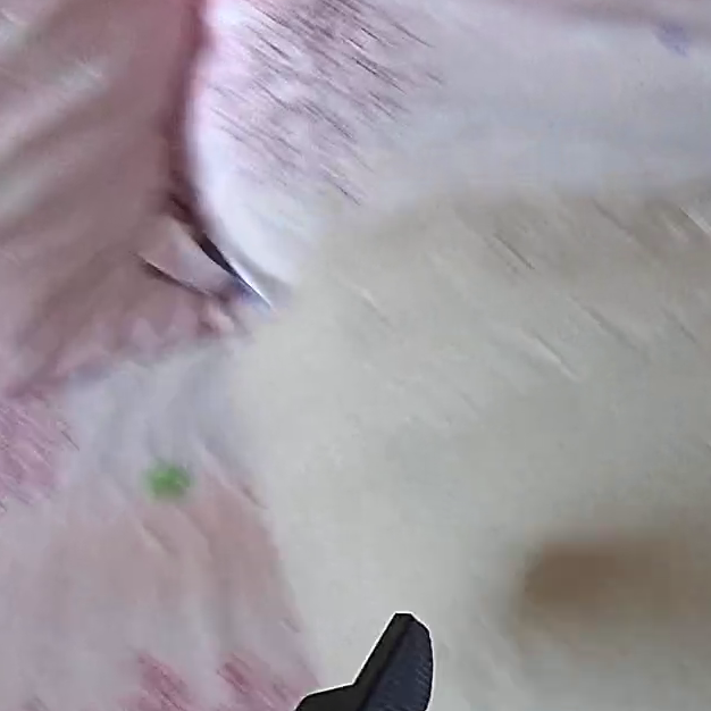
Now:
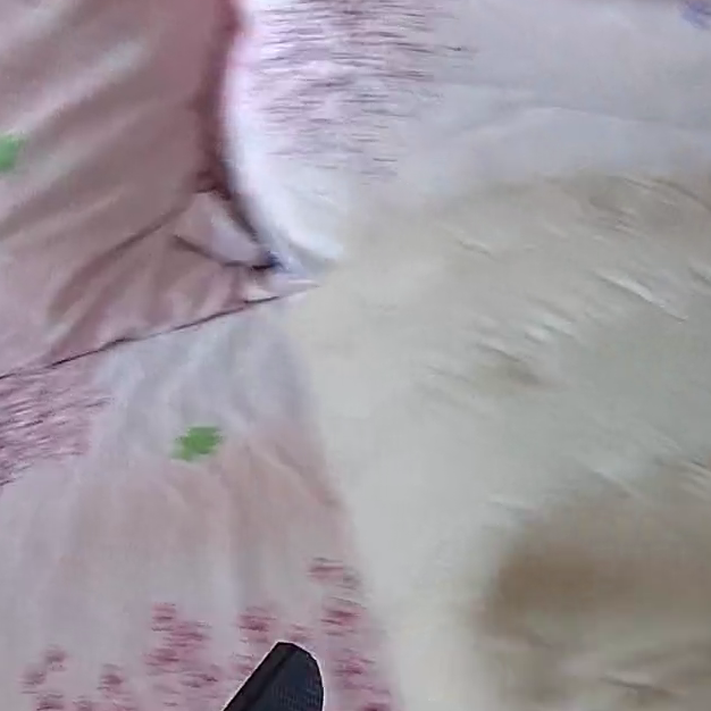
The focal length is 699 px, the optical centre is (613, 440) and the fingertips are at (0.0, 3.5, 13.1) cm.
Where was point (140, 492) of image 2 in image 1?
[114, 534]
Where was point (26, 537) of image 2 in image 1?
[2, 581]
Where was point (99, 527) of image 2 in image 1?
[75, 571]
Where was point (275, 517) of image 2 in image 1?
[250, 562]
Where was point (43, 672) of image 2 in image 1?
out of view
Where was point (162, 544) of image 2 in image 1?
[140, 589]
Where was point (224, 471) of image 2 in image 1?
[197, 513]
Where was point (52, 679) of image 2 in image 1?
out of view
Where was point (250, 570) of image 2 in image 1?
[227, 618]
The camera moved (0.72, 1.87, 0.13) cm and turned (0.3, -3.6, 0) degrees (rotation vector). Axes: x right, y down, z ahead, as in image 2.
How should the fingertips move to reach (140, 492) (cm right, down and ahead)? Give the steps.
Same point in image 1: (114, 534)
Lens distortion: too large to triangulate
Estimated depth ≈ 24.9 cm
Right of the camera ≈ -20.3 cm
Down from the camera ≈ 2.2 cm
From the fingertips = (right, down, depth) - fingertips = (-20.3, 2.2, 24.9) - (0.0, 3.5, 13.1) = (-20.3, -1.3, 11.8) cm
Between the fingers? no
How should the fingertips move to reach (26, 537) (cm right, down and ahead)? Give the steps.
Same point in image 1: (2, 581)
Lens distortion: too large to triangulate
Estimated depth ≈ 21.0 cm
Right of the camera ≈ -24.3 cm
Down from the camera ≈ 4.0 cm
From the fingertips = (right, down, depth) - fingertips = (-24.3, 4.0, 21.0) - (0.0, 3.5, 13.1) = (-24.3, 0.5, 7.9) cm
Between the fingers? no
